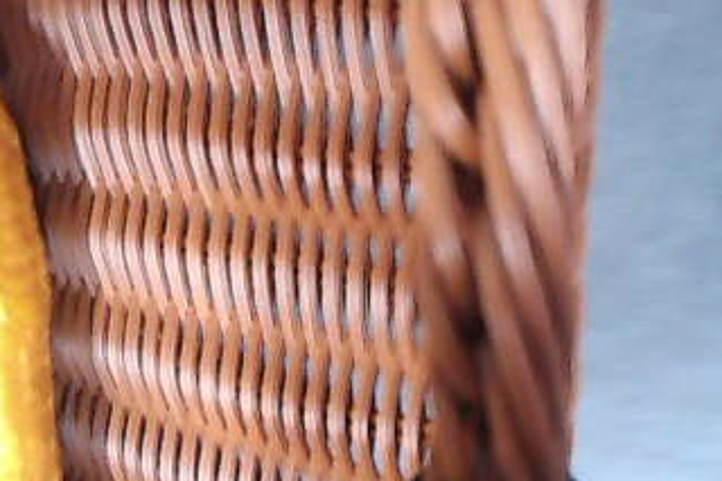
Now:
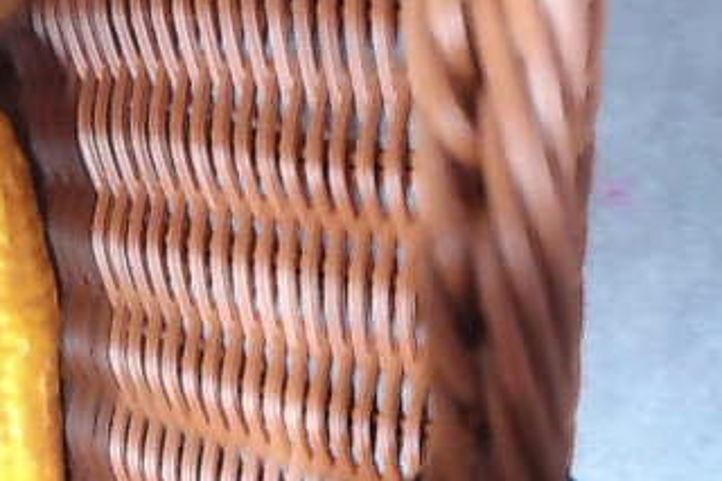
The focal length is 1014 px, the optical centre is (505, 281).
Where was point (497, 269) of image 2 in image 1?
moved
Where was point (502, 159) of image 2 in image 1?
moved
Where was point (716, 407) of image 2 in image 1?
out of view
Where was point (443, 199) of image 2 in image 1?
moved
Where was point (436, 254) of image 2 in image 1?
moved
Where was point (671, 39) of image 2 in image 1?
out of view
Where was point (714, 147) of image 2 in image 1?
out of view
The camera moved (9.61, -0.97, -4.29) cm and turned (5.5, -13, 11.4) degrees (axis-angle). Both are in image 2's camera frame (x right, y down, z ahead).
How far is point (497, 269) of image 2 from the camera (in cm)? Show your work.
Match in image 1: it moved, so can't triangulate
Depth by eye ≈ 9.0 cm
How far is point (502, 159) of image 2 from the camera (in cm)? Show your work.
Match in image 1: it moved, so can't triangulate
Depth by eye ≈ 8.8 cm
